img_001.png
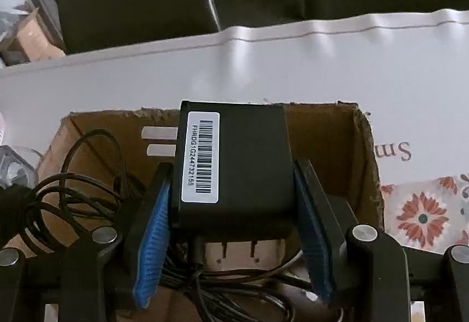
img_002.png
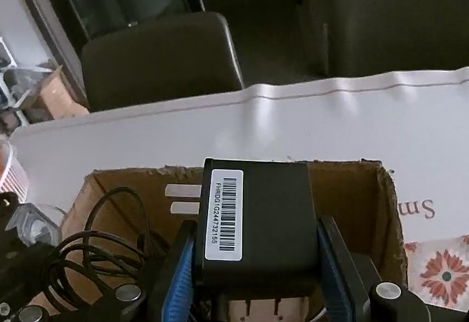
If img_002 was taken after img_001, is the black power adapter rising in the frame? no
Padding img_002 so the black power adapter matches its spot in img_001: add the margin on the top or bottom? bottom
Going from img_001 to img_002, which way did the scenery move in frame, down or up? down
